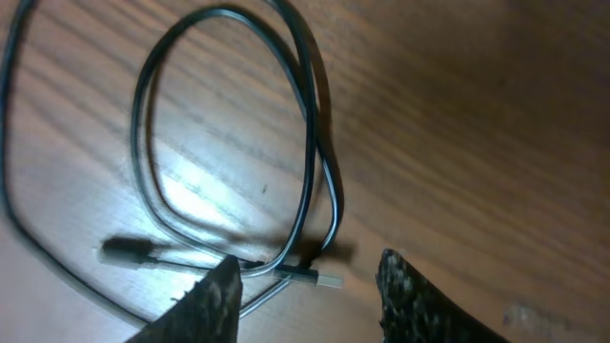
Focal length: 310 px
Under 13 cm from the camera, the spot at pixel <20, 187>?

No.

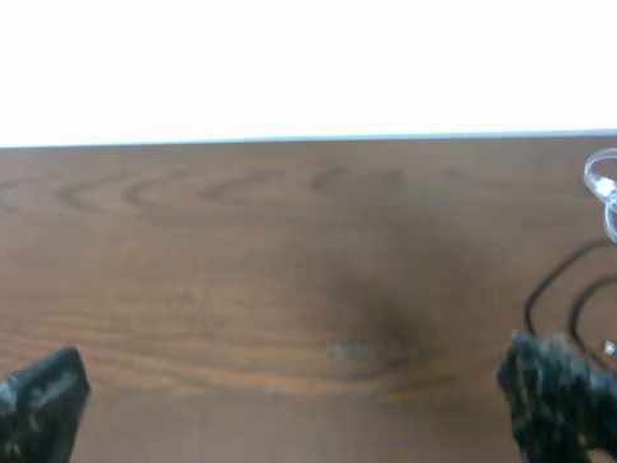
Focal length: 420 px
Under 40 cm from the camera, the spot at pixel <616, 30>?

No.

